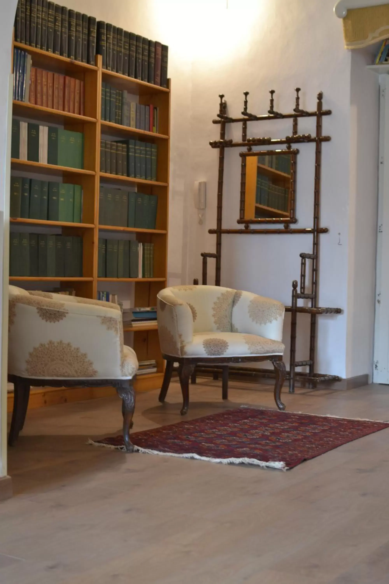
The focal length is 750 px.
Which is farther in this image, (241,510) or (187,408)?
(187,408)

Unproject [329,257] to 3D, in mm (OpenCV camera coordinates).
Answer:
(1055, -272, 5863)

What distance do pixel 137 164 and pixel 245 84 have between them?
1429 mm

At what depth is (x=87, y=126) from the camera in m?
5.10

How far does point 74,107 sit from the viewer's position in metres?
5.03

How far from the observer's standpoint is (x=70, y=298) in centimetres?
420

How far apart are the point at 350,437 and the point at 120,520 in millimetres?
1774

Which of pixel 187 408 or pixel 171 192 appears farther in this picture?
pixel 171 192

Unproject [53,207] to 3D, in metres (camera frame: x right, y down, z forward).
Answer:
(-0.91, -0.54, 4.86)

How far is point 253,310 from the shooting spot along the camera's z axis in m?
5.10

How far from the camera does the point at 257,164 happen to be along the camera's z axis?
6.22m

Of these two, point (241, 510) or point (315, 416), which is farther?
point (315, 416)

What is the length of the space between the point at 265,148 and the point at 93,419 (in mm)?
2920

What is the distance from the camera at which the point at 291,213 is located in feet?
19.8

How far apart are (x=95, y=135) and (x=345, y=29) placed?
2.13 m

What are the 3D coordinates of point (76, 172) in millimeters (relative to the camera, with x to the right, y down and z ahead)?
(-773, -787, 4945)

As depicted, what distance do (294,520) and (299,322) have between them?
3503 mm

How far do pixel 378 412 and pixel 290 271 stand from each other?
1.61 metres

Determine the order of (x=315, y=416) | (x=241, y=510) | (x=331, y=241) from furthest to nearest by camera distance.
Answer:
(x=331, y=241) > (x=315, y=416) > (x=241, y=510)

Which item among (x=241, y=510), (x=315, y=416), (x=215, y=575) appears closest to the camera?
(x=215, y=575)

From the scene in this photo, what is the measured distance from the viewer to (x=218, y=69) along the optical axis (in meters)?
6.45

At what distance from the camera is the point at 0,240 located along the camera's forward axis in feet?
9.13

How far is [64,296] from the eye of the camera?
4199mm
